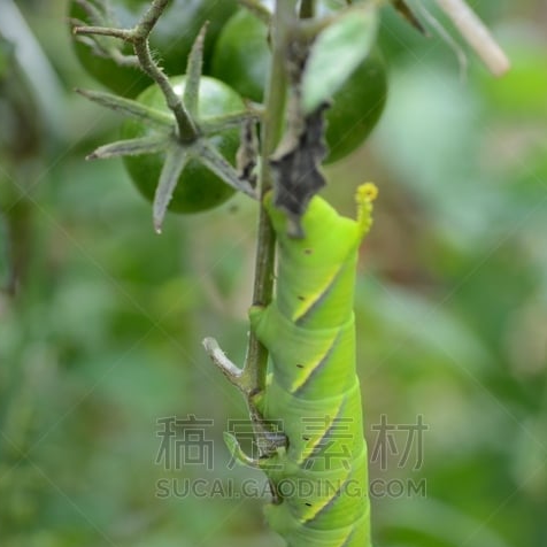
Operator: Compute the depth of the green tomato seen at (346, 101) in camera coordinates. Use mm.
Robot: 314 mm
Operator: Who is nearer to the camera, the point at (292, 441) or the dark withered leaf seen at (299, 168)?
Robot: The dark withered leaf seen at (299, 168)
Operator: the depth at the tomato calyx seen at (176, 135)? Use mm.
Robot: 284 mm
